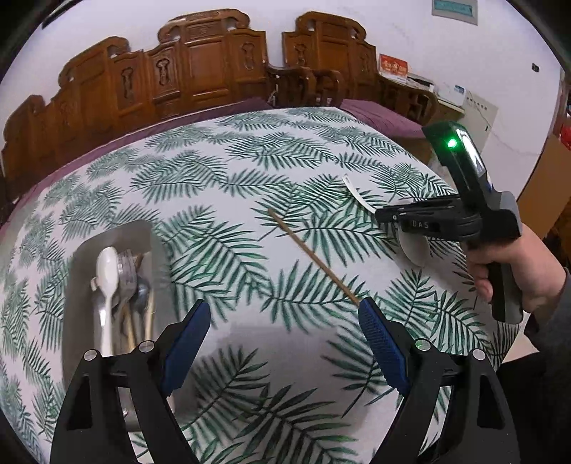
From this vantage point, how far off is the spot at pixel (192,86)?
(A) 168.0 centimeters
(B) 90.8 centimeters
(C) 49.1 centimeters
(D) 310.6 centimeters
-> B
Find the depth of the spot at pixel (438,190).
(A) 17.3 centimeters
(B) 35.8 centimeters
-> B
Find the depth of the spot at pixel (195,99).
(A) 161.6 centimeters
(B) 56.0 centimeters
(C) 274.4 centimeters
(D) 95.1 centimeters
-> D
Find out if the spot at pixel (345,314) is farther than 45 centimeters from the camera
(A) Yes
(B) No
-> B
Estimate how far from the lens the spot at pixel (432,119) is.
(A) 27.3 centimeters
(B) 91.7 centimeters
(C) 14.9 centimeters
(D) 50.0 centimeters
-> B
